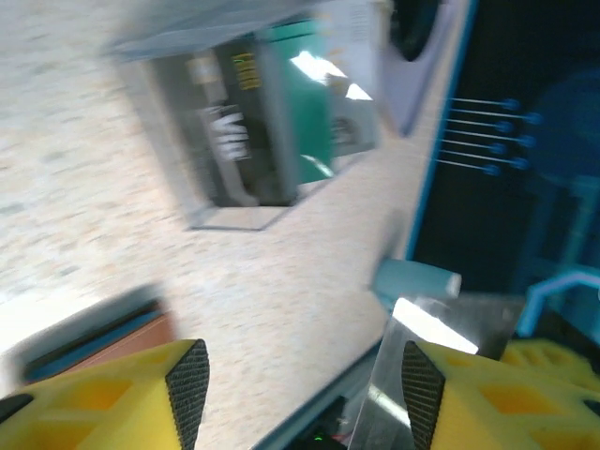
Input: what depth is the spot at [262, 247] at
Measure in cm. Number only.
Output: 29.4
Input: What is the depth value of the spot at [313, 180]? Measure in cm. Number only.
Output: 21.9
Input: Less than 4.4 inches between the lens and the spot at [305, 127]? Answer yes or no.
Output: No
